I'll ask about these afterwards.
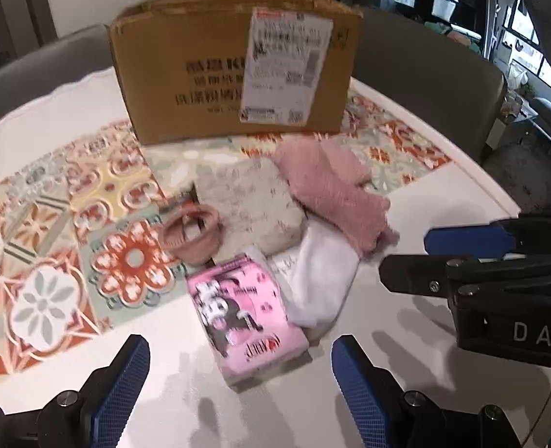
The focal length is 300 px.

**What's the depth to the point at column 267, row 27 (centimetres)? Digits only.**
22.4

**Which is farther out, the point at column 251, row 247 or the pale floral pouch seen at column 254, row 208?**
pale floral pouch seen at column 254, row 208

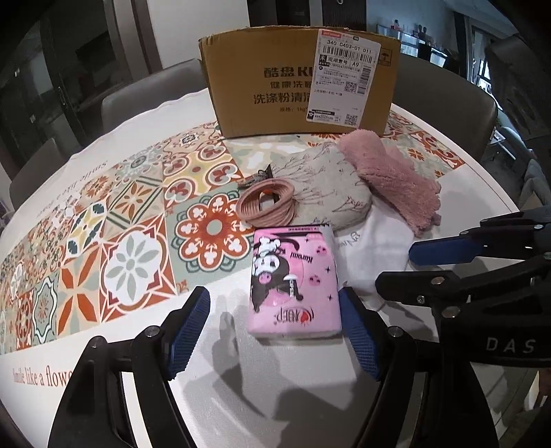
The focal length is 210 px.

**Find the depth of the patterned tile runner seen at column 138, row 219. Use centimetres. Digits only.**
19.2

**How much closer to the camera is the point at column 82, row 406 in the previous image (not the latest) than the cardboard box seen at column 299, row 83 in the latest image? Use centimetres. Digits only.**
13.7

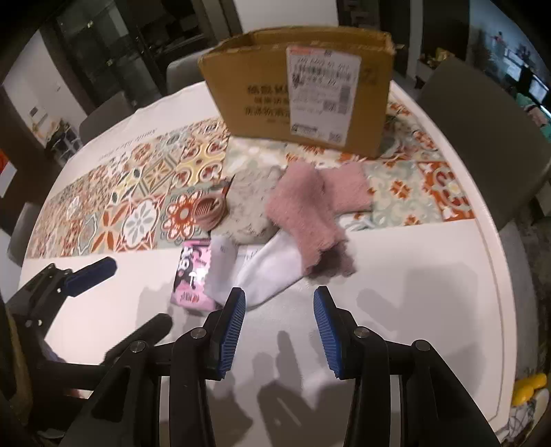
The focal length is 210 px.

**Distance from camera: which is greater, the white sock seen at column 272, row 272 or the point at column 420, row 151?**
point at column 420, row 151

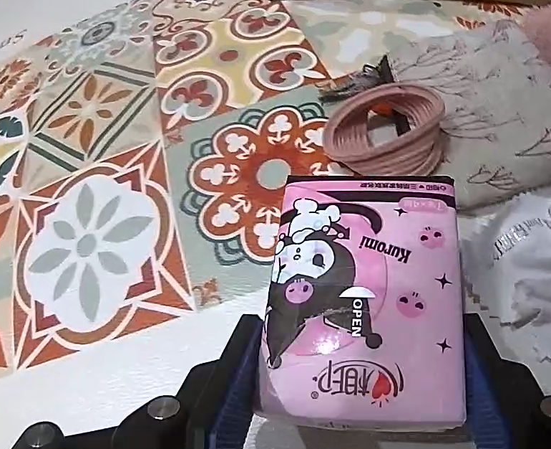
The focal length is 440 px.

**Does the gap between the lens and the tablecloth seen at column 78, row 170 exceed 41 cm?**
No

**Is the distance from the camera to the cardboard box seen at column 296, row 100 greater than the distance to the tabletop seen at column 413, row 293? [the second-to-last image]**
Yes

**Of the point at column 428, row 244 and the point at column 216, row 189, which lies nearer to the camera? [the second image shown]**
point at column 428, row 244

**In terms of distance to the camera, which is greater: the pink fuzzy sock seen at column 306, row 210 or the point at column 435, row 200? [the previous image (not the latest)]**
point at column 435, row 200

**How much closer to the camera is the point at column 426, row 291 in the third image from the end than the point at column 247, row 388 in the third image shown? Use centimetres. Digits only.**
7.8

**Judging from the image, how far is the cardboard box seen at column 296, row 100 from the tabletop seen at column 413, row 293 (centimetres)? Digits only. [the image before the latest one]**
23.8

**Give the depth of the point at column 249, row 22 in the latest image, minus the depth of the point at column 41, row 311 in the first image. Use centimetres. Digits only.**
8.6

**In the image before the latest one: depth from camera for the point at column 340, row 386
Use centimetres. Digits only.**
14.3

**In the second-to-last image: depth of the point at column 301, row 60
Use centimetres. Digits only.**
15.5

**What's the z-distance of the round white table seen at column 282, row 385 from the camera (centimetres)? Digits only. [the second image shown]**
10.4

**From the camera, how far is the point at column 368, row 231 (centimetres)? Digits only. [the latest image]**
11.5

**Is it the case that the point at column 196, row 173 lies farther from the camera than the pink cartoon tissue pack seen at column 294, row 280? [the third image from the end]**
Yes

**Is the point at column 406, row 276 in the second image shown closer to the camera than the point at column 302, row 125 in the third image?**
Yes

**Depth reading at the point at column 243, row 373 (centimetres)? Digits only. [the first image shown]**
14.4

